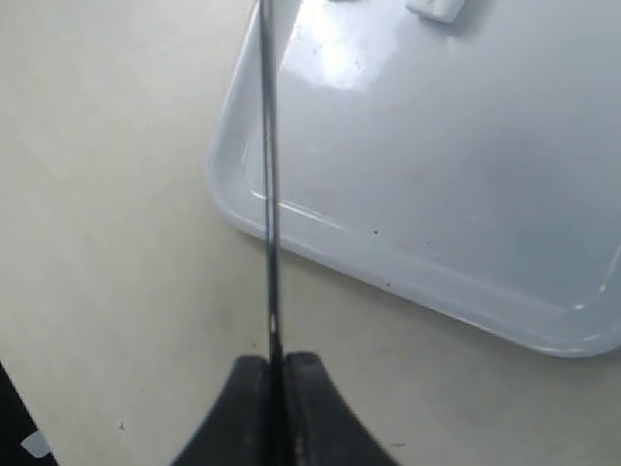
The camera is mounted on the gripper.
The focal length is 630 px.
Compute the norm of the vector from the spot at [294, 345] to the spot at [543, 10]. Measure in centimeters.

17.5 centimeters

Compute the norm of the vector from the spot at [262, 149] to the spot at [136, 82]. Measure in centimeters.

9.0 centimeters

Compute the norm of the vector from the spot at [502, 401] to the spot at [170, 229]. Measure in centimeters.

17.8 centimeters

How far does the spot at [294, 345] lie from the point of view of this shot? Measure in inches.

11.5 inches

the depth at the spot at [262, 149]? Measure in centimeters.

30.6 centimeters

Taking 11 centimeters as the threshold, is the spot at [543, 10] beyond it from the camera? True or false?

True

